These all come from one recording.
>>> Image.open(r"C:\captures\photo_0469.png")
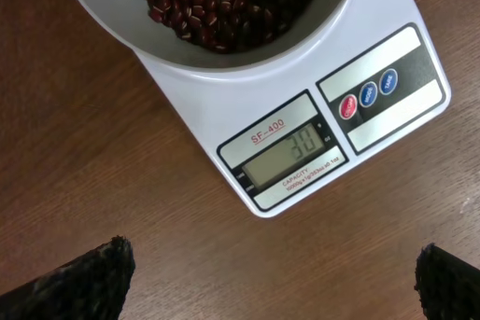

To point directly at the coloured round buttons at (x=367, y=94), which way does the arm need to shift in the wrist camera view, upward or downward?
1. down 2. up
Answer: 2
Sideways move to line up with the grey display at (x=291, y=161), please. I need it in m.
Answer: 0.008 metres right.
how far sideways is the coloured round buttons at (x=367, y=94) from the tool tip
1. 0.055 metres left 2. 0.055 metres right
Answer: 2
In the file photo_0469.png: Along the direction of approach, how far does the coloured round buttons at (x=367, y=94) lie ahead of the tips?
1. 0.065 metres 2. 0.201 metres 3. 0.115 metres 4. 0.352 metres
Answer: 3
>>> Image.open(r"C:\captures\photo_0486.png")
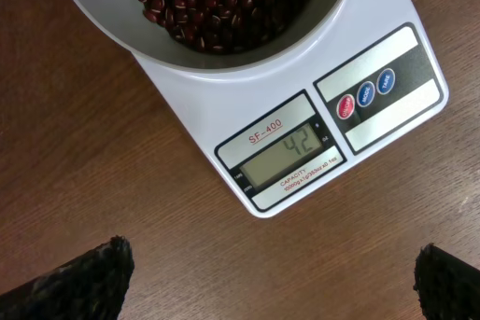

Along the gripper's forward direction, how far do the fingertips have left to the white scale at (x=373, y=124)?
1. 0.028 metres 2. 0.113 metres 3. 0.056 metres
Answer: 2
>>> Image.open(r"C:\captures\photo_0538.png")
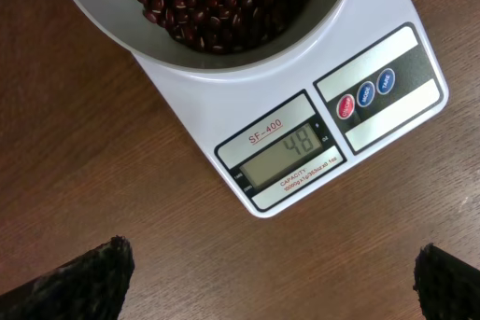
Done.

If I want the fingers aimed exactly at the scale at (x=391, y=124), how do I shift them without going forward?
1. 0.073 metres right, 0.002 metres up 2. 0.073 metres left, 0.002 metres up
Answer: 1
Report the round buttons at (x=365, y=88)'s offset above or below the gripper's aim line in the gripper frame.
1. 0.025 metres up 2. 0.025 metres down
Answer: 1
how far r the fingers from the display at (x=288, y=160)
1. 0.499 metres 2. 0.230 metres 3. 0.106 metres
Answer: 3
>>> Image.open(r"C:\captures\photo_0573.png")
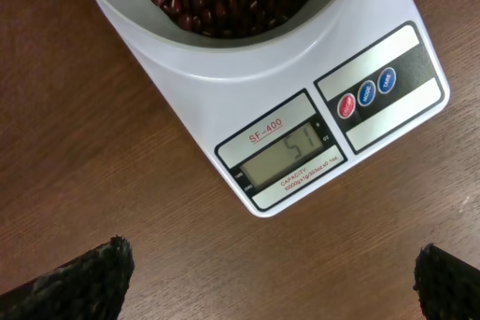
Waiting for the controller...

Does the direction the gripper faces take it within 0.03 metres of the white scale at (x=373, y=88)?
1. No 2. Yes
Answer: 1
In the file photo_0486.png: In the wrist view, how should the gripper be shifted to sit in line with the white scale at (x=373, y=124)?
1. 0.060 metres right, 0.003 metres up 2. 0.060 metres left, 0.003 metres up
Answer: 1
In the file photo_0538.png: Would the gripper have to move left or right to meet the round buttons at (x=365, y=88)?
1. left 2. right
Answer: 2
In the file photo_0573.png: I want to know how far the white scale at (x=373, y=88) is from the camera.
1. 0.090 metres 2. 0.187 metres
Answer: 2
